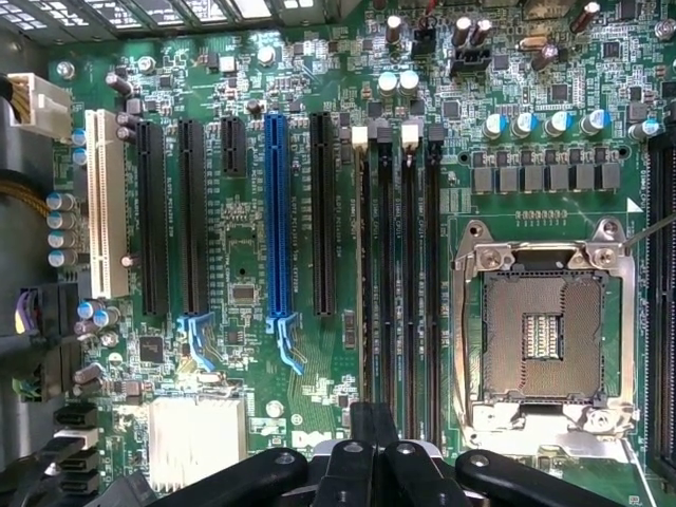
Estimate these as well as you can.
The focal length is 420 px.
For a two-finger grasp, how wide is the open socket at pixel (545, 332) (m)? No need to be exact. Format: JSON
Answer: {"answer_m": 0.08}
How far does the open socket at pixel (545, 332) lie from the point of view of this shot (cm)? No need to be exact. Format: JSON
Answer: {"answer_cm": 18}
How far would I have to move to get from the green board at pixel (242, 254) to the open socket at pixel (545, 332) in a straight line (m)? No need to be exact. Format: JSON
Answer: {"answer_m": 0.14}
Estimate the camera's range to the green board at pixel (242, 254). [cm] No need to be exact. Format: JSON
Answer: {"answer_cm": 20}
